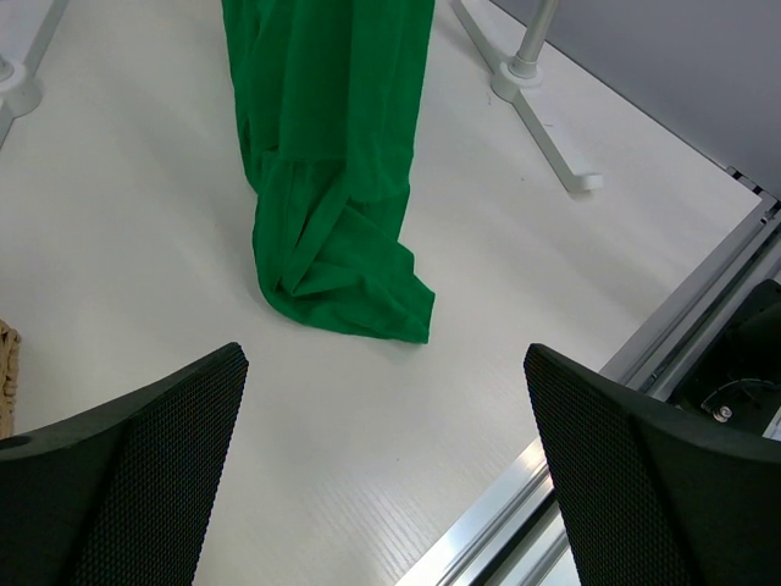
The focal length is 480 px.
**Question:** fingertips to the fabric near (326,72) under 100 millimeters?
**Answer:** Nope.

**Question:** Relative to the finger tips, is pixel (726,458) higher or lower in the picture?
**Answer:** Lower.

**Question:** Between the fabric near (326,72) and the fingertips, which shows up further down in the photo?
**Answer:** The fingertips.

